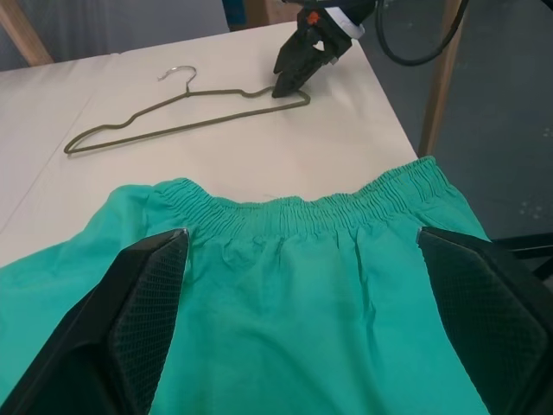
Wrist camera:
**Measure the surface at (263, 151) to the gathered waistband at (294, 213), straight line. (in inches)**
approximately 4.1 in

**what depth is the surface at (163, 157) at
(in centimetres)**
approximately 34.1 cm

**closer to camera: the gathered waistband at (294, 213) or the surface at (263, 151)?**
the gathered waistband at (294, 213)

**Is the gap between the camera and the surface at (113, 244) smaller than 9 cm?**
no

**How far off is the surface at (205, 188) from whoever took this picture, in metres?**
approximately 0.302 m

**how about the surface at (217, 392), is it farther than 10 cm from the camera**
yes

